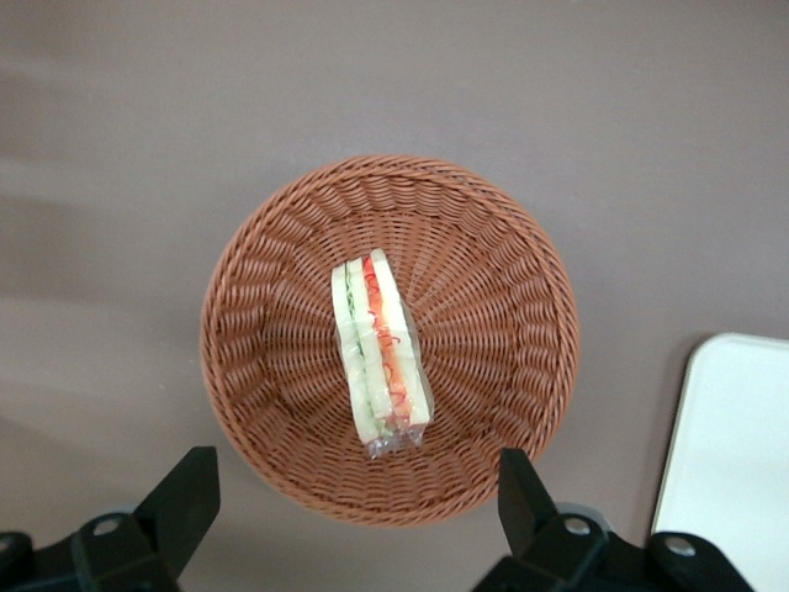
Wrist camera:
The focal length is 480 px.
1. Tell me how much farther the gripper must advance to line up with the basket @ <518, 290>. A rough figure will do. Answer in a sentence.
The forward offset of the basket @ <518, 290> from the gripper's fingertips along the gripper's pointing direction is 24 centimeters.
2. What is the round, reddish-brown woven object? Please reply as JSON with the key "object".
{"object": "wicker basket"}
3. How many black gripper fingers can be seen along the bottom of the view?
Two
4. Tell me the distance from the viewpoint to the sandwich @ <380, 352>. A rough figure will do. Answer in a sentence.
In camera coordinates, the sandwich @ <380, 352> has a depth of 32 centimeters.
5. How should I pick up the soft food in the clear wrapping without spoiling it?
Grip it gently by its sides so the bread and filling don't get squashed.
